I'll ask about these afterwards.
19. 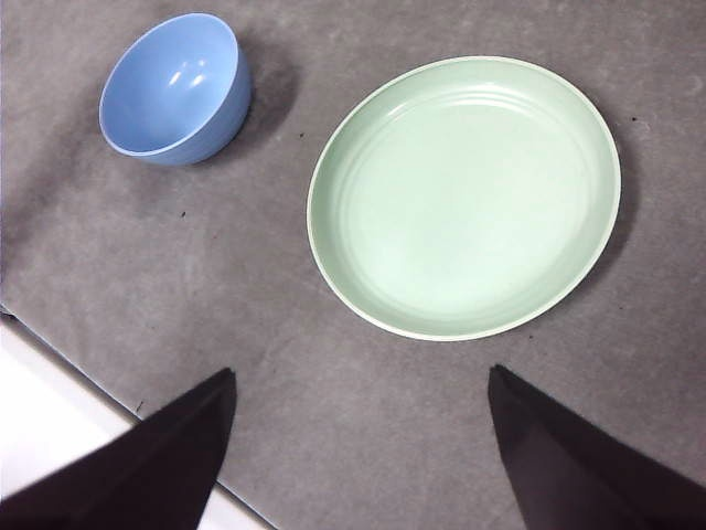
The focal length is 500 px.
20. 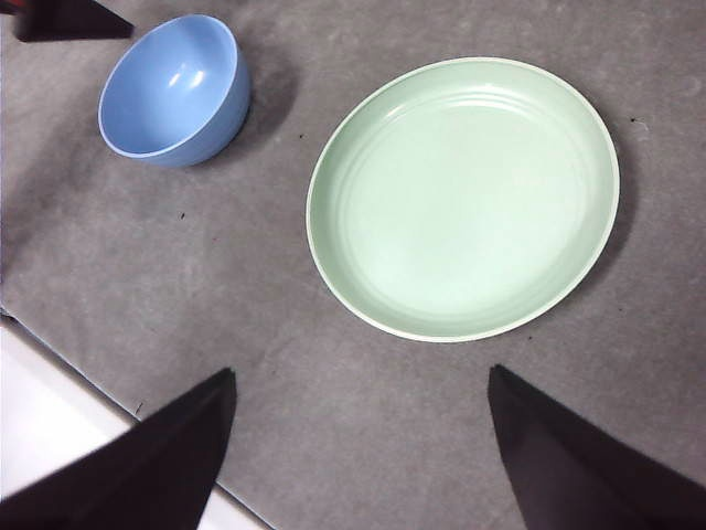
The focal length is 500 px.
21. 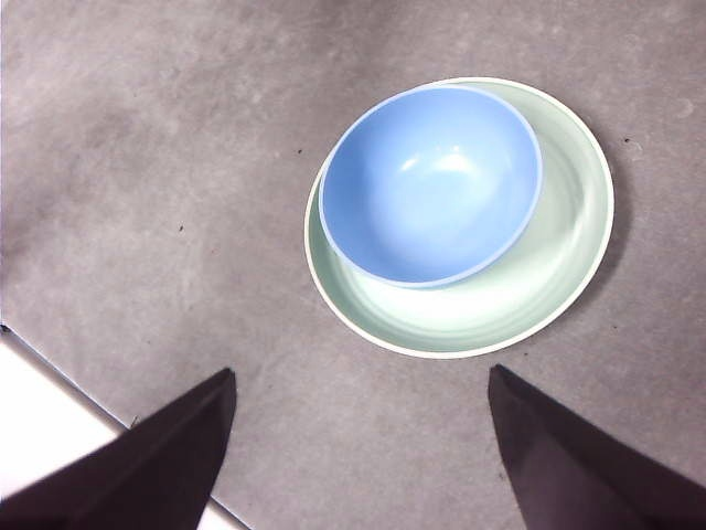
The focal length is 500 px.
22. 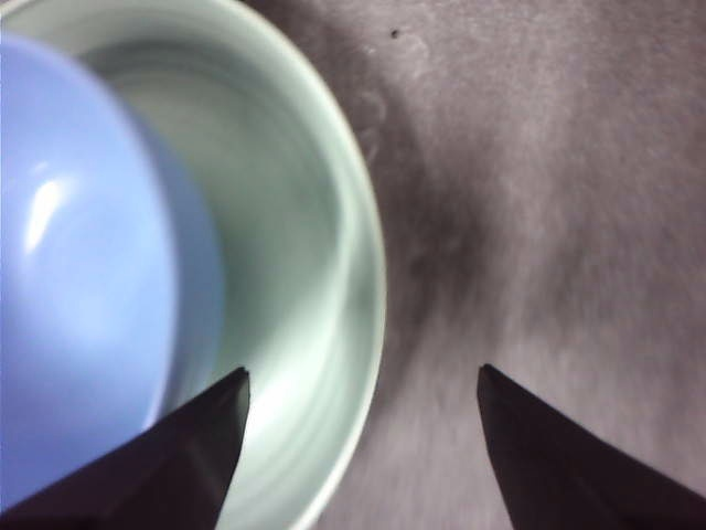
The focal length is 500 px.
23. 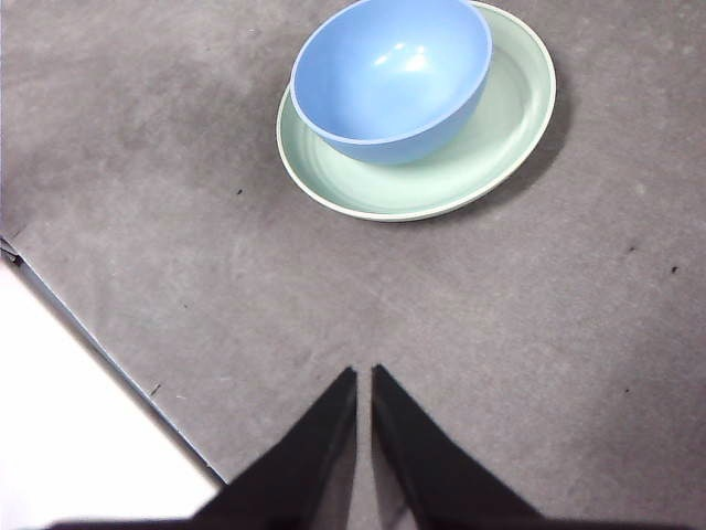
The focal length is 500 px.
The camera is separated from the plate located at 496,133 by 34.9cm.
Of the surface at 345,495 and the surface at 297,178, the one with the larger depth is the surface at 297,178.
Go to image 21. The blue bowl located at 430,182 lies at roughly 36.9cm from the camera.
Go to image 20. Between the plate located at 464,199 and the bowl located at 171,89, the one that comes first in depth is the plate.
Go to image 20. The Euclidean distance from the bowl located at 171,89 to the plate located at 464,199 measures 29.6cm.
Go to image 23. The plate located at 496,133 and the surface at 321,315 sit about 17.6cm from each other.
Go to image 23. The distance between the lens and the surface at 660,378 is 26.4cm.
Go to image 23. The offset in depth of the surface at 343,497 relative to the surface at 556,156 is -24.1cm.
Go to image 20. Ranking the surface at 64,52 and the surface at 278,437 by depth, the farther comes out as the surface at 64,52.
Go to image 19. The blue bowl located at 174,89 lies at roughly 46.1cm from the camera.
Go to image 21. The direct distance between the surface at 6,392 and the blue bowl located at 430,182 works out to 40.5cm.
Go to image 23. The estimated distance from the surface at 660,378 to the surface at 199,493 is 26.9cm.
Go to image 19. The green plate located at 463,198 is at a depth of 34.4cm.
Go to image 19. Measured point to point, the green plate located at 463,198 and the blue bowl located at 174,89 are 29.3cm apart.
